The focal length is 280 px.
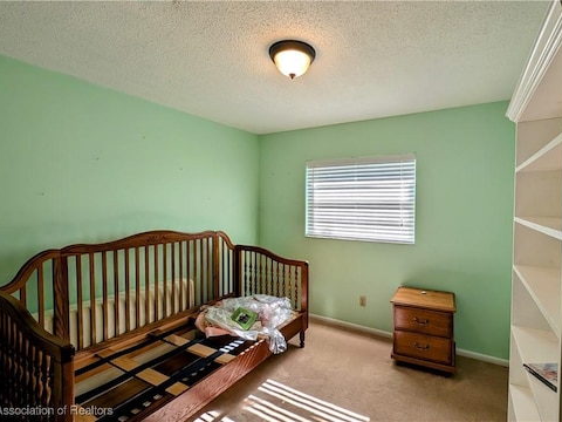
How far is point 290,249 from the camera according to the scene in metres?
3.59

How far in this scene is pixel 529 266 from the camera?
55.3 inches

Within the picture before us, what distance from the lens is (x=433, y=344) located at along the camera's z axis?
220 centimetres

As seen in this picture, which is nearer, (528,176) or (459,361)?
(528,176)

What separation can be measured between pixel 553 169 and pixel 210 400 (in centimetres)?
238

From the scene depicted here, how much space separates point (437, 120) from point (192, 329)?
2932 mm

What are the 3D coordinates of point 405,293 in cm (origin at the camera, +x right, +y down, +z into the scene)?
(118, 78, 252)

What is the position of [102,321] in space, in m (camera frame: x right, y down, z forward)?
(-1.28, 0.81, 2.25)

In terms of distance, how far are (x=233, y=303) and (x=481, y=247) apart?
2.36m

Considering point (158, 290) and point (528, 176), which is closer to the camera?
point (528, 176)

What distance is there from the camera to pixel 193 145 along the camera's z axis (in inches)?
120

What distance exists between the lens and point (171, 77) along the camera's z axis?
2148 millimetres

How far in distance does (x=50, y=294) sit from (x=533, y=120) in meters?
3.18

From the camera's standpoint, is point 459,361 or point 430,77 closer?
point 430,77

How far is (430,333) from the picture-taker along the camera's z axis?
2.21 metres

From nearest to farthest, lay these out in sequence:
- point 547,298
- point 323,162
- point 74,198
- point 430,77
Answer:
point 547,298 < point 430,77 < point 74,198 < point 323,162

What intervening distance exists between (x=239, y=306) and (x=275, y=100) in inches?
74.4

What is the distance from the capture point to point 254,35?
5.02ft

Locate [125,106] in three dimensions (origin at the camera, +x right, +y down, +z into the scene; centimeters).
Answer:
(-126, -87, 251)

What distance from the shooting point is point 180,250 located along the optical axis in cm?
277

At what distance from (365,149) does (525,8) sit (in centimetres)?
183

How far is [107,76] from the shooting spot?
2.20m

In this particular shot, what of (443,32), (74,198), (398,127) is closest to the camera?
(443,32)
